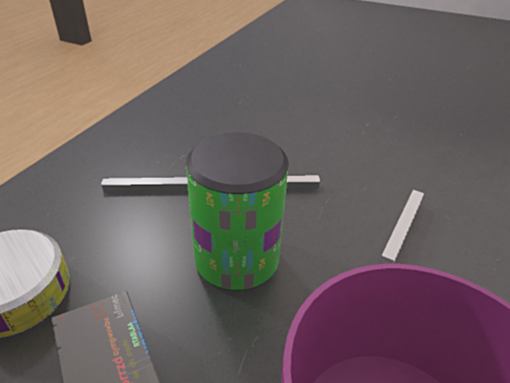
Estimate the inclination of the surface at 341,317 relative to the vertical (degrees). 7 deg
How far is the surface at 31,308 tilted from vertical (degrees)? 0 deg
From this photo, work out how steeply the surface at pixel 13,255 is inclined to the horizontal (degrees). 0 deg
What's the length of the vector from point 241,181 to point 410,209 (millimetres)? 206 millimeters
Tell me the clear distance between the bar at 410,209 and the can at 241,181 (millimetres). 87 millimeters
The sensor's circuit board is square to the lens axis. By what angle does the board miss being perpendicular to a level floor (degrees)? 39 deg
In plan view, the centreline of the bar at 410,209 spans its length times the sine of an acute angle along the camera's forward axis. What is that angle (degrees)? 60 deg
